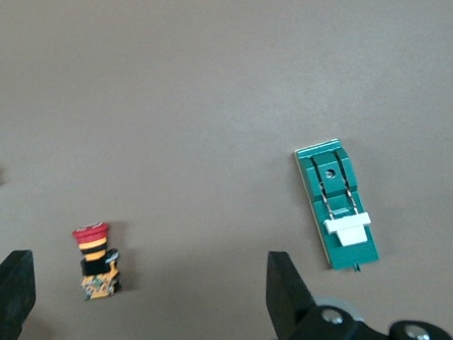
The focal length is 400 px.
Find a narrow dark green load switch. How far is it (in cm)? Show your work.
Location: (342, 221)
Opposite edges: (314, 214), (361, 200)
Span in pixels = √((361 − 314)² + (214 − 200)²) = 49 px
Actual span ≈ 4.5 cm
Depth = focal length × actual span / span in pixels = 400 × 4.5 / 49 = 36.7 cm
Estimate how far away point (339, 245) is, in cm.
37.3
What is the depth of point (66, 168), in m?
0.46
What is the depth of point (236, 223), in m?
0.42
